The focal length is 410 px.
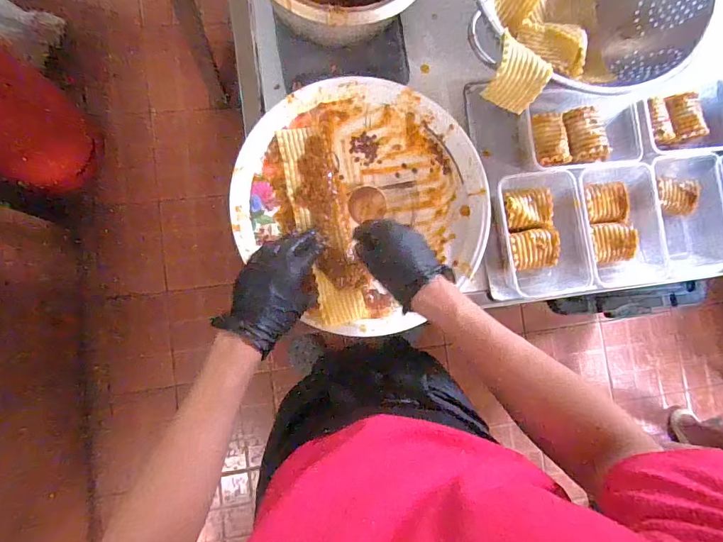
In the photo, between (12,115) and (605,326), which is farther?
(605,326)

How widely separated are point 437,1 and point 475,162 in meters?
0.260

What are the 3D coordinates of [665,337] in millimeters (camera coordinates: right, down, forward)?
(1135, 248, 1519)

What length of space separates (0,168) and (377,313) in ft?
3.100

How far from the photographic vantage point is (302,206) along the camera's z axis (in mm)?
562

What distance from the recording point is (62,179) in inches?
42.84

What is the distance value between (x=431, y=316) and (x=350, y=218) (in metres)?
0.206

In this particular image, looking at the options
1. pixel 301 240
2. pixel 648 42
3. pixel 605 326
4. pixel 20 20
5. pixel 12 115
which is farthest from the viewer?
pixel 605 326

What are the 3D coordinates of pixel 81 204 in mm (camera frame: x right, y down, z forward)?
(-789, -187, 1152)

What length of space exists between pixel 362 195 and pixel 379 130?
9.9cm

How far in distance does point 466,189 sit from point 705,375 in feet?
5.105

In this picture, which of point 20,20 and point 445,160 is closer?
point 445,160

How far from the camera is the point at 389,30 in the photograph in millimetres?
577

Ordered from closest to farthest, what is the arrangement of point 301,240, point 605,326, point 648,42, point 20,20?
point 301,240
point 648,42
point 20,20
point 605,326

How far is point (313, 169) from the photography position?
0.565 metres

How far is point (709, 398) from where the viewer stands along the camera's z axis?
4.994 feet

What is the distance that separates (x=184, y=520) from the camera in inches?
14.63

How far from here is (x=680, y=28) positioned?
22.38 inches

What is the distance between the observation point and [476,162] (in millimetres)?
583

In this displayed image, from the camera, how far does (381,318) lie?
56.6 cm

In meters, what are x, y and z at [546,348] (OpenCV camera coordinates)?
(0.672, 0.282, 1.479)

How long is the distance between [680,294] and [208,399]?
3.588ft

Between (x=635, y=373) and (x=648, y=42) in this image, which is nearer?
(x=648, y=42)
